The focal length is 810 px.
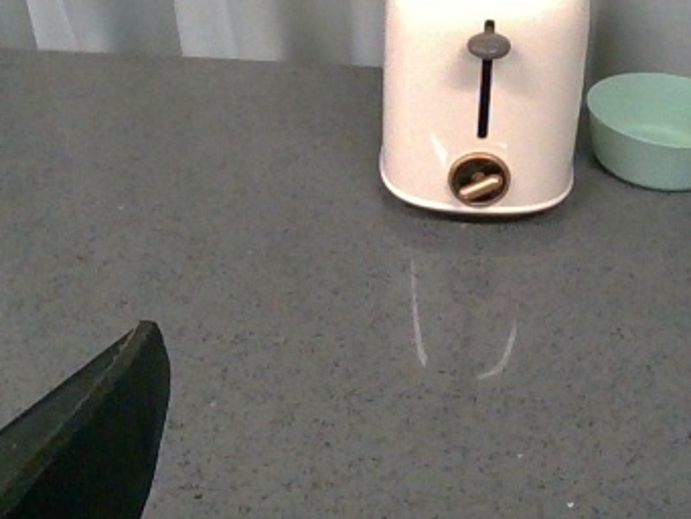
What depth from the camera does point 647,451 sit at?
39.3 cm

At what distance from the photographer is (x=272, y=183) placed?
60.8 cm

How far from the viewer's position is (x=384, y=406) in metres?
0.424

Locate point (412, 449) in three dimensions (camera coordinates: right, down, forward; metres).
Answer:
(0.033, 0.091, 0.401)

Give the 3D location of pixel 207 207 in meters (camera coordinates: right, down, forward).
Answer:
(-0.097, -0.037, 0.583)

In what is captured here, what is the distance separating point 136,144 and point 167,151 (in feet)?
0.098

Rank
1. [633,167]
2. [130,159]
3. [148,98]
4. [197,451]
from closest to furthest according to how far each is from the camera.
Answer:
[197,451], [633,167], [130,159], [148,98]

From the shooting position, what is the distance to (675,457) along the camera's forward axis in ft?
1.274

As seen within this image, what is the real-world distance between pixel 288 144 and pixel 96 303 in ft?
0.720

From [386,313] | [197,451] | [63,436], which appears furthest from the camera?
[386,313]

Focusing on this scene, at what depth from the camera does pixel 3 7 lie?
82.1 cm

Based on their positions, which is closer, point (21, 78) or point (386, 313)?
point (386, 313)

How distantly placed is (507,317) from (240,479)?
0.587ft

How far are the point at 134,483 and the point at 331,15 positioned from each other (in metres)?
0.719

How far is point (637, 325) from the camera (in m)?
0.465

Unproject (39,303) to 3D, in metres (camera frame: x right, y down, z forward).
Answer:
(-0.183, 0.025, 0.504)

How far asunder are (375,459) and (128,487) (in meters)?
0.314

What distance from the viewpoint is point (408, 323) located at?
0.475 m

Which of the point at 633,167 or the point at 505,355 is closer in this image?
the point at 505,355

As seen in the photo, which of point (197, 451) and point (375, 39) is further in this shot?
point (375, 39)

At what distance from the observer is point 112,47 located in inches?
32.33

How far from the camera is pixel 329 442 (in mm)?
406

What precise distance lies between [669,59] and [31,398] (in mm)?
597
